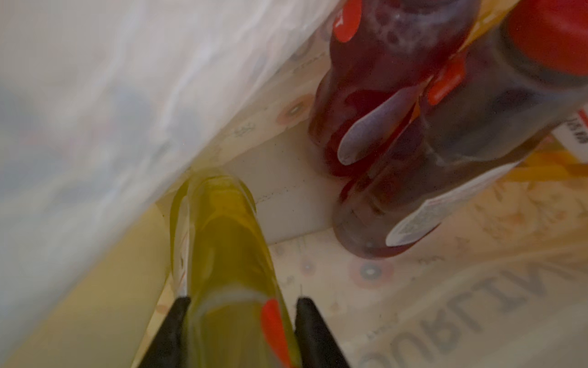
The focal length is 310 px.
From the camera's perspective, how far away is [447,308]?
188 mm

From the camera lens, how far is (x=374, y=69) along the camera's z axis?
126 millimetres

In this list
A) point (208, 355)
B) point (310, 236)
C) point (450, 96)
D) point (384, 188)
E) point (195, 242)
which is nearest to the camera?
point (208, 355)

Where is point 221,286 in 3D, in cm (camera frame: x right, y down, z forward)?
(-1.9, 2.4, 8.1)

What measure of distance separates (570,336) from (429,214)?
60 millimetres

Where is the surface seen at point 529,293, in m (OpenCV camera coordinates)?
(0.105, 0.045, 0.169)

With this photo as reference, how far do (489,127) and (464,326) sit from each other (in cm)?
9.8

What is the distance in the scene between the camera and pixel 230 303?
7.7 cm

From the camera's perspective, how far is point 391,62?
0.12 metres

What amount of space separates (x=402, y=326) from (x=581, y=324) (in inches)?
2.92

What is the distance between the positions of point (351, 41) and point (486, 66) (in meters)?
0.04

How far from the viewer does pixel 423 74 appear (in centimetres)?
12.8

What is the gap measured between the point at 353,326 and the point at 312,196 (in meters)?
0.09

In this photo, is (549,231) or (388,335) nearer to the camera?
(388,335)

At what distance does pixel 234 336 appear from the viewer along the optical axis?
7.2cm

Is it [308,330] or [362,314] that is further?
[362,314]

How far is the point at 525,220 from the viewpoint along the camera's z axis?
0.802 ft

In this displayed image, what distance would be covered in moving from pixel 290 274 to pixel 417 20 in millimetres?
198

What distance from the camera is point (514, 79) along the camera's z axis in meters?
0.11

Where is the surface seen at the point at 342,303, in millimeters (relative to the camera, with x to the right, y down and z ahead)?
(31, 76, 234)

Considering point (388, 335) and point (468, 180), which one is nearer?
point (468, 180)

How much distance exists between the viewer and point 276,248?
260 mm

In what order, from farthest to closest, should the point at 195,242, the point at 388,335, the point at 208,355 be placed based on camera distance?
the point at 388,335
the point at 195,242
the point at 208,355
